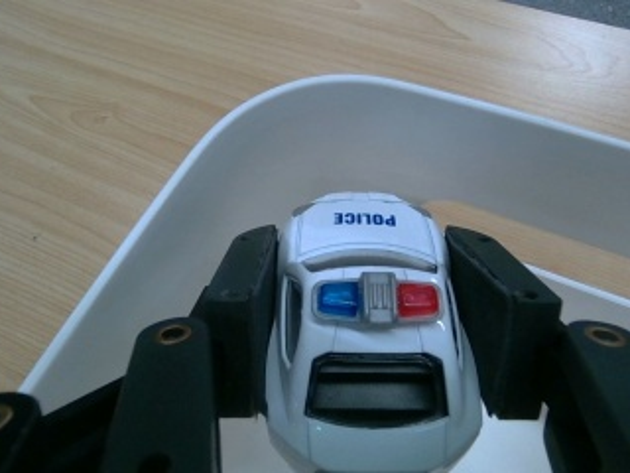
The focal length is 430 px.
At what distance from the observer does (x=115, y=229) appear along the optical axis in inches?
10.09

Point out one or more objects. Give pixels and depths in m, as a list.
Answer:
- white rounded-rectangular plastic bin (203,156): 0.093 m

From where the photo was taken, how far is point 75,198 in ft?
0.88

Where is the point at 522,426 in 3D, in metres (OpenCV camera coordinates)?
(0.095, 0.087, 0.193)

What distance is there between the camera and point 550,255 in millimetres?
230

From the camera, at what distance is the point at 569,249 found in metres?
0.23

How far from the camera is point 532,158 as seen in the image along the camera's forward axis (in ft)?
0.32

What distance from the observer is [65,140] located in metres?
0.29

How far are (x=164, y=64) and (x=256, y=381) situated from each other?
297 millimetres

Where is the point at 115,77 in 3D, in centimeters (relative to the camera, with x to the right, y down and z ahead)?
(-14.3, -11.4, 30.8)

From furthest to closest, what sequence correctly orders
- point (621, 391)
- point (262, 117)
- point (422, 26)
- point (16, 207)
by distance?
point (422, 26)
point (16, 207)
point (262, 117)
point (621, 391)

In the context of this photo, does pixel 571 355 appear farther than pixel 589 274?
No

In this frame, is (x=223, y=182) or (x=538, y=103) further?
(x=538, y=103)

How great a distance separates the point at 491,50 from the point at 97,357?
31.0 centimetres

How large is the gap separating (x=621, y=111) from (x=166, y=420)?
319mm

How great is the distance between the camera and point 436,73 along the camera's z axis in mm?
290

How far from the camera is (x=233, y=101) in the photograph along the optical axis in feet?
0.96

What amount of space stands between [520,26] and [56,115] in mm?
334
